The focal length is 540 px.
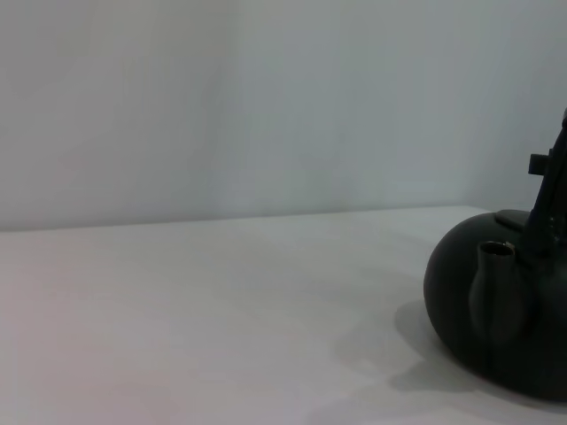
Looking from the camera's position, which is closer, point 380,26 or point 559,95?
point 380,26

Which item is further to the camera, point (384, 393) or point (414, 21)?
point (414, 21)

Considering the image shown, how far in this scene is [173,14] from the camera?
1.709 feet

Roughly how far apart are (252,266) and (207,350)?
0.153 metres

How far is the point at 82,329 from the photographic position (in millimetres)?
373

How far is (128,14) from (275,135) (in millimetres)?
206

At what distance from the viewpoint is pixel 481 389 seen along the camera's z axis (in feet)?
1.186

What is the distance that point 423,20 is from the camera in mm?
670

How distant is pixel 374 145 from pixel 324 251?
0.649 feet

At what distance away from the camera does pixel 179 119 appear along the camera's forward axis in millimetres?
565

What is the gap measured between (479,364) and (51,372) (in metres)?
0.272

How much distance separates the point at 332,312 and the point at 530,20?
0.563 m

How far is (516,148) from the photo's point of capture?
0.838m

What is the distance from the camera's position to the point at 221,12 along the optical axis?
0.543 meters

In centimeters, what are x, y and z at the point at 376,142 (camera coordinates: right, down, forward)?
(12.8, -9.5, 70.3)

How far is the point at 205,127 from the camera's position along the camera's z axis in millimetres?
581

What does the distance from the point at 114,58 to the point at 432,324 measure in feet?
1.212

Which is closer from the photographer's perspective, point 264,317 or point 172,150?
point 264,317

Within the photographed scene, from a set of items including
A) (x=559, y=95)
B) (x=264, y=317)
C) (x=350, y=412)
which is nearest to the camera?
(x=350, y=412)

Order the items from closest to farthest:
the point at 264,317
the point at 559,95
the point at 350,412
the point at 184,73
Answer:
1. the point at 350,412
2. the point at 264,317
3. the point at 184,73
4. the point at 559,95

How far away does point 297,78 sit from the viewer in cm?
61.2

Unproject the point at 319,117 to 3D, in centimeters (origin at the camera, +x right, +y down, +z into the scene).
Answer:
(5.0, -11.7, 64.6)

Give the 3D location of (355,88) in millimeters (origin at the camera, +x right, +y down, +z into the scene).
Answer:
(95, -153, 657)
